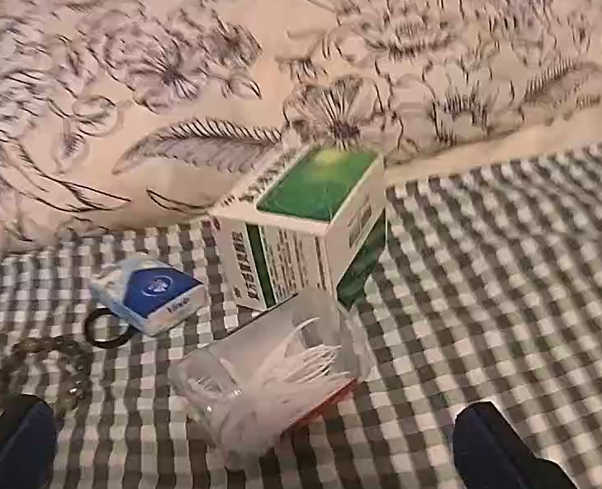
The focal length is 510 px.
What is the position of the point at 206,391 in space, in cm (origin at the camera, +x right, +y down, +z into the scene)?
(-4.4, 6.9, 23.1)

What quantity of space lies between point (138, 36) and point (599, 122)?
46.2cm

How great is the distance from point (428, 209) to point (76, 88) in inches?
11.97

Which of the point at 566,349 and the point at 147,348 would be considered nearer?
the point at 566,349

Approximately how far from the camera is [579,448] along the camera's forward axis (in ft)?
0.706

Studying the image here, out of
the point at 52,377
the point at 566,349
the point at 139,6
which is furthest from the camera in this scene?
the point at 139,6

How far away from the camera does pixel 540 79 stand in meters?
0.444

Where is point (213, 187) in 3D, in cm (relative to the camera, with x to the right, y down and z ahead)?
(-7.0, -4.6, 40.2)

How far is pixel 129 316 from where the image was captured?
32.0cm

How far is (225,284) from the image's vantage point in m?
0.358

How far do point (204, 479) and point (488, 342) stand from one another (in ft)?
0.569

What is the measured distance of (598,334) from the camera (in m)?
0.265

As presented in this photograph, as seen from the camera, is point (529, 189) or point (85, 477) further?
point (529, 189)

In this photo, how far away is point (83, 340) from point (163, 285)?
0.071 m

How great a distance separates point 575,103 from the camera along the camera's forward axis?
0.468 meters

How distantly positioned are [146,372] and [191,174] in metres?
0.167

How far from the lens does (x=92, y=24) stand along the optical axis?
413 millimetres

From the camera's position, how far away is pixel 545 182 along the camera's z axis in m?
0.374

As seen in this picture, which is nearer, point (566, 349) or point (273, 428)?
point (273, 428)

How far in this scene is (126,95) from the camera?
390 millimetres

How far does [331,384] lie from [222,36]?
1.014ft

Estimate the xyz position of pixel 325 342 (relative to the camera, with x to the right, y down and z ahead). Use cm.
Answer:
(1.3, 5.0, 25.6)

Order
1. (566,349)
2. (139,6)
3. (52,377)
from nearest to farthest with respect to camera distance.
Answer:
(566,349) < (52,377) < (139,6)
